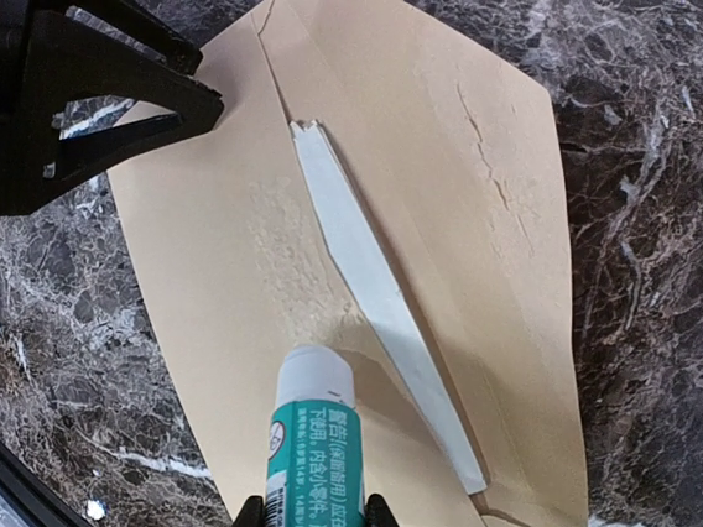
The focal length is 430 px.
teleop here, will the narrow white strip at (353,246) fit between the pads at 3 centimeters open?
Options: No | Yes
Yes
Roughly how far is the narrow white strip at (353,246) from the kraft-brown envelope at (441,130) in the actual scene?
Options: 10.9 centimeters | 7.0 centimeters | 4.5 centimeters | 16.8 centimeters
4.5 centimeters
